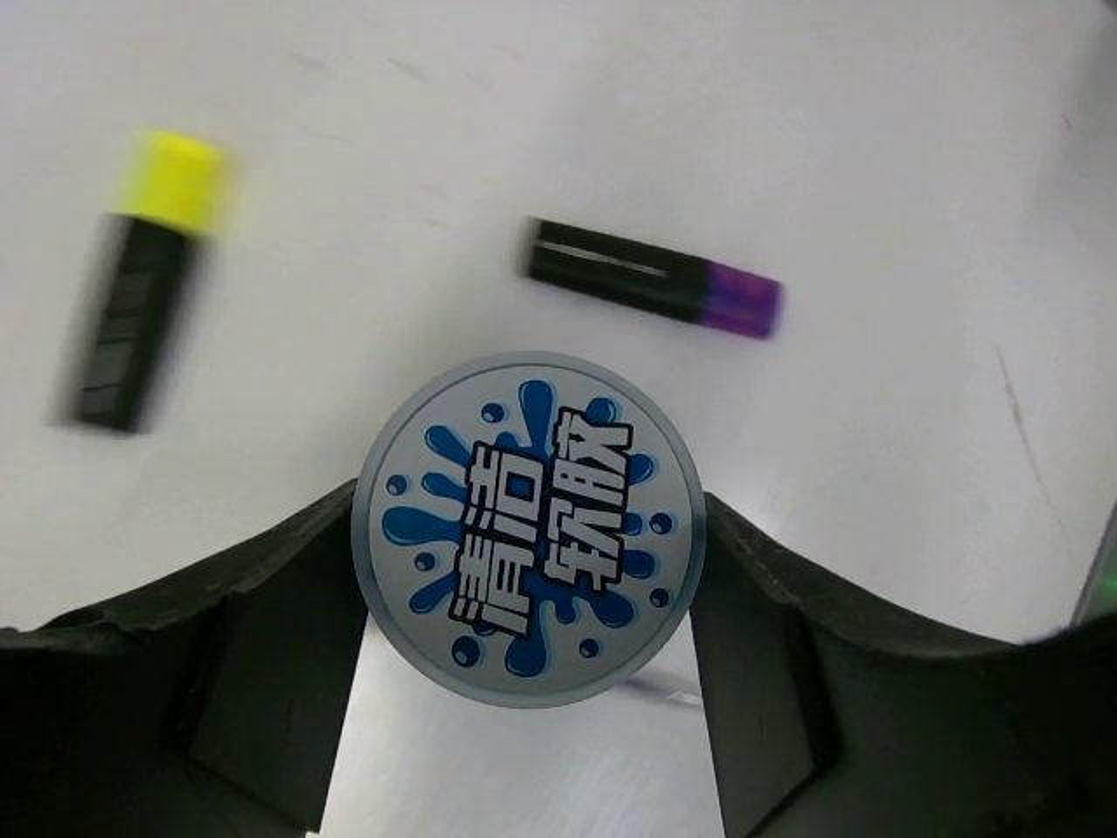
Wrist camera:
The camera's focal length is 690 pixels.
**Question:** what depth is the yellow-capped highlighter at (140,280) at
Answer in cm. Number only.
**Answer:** 22.8

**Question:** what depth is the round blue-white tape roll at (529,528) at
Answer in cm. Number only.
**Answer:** 10.9

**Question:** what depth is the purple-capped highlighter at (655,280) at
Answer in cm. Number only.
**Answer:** 26.9

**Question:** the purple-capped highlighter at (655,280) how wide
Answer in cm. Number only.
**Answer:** 2.6

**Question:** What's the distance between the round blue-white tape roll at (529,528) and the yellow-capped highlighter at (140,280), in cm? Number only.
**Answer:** 19.3

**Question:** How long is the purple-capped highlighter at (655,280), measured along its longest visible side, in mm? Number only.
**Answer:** 106

